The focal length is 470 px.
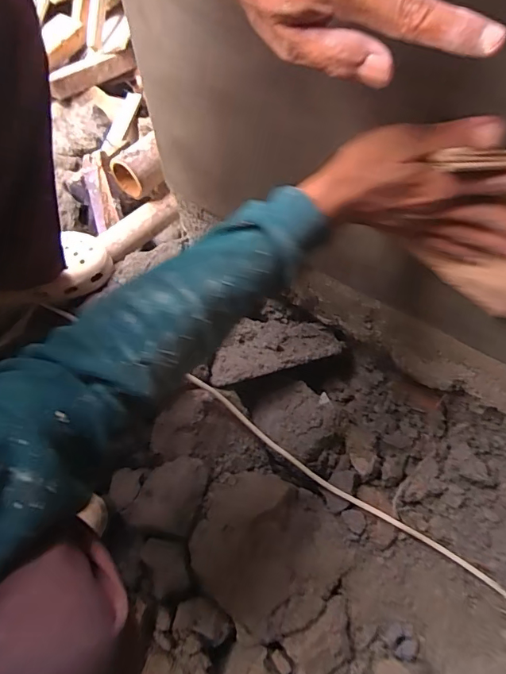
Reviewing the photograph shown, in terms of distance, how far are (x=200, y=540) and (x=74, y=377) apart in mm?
348

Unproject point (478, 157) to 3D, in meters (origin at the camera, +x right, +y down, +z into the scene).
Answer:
(0.157, -0.126, 0.308)

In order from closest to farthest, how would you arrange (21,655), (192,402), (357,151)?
(21,655) < (357,151) < (192,402)

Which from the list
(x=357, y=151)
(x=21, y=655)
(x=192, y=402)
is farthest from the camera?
(x=192, y=402)

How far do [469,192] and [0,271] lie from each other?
55.7 cm

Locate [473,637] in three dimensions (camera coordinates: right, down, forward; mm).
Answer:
(270, 362, 562)

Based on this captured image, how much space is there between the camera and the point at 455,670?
0.551 metres

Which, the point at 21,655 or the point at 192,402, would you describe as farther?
the point at 192,402

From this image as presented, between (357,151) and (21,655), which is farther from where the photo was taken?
(357,151)

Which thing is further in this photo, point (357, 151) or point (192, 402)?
point (192, 402)

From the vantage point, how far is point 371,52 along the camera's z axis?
257 millimetres

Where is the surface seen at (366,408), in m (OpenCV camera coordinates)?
(0.175, 0.104, 0.695)

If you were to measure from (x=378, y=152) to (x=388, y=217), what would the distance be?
52 millimetres

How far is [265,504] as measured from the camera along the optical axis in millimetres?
590

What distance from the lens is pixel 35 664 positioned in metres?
0.216

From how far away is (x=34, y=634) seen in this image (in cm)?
22.4

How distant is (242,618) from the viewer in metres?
0.549

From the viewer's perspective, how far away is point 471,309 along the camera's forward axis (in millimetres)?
470

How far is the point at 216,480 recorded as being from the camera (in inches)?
24.31

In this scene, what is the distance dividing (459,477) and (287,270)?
45.7 centimetres

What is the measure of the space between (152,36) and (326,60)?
287mm

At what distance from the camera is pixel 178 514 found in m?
0.587

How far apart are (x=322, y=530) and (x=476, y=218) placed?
42.7 cm
